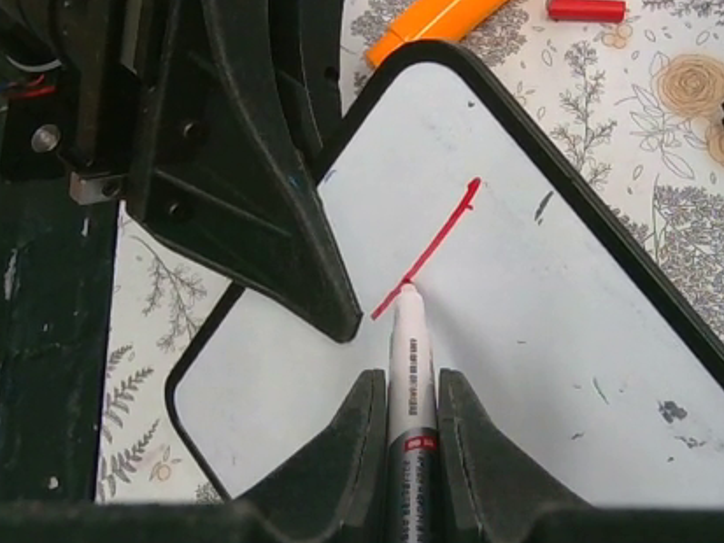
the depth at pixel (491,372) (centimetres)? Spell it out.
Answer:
nineteen centimetres
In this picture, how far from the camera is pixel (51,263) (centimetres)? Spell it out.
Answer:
forty-three centimetres
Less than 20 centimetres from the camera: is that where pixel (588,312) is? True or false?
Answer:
true
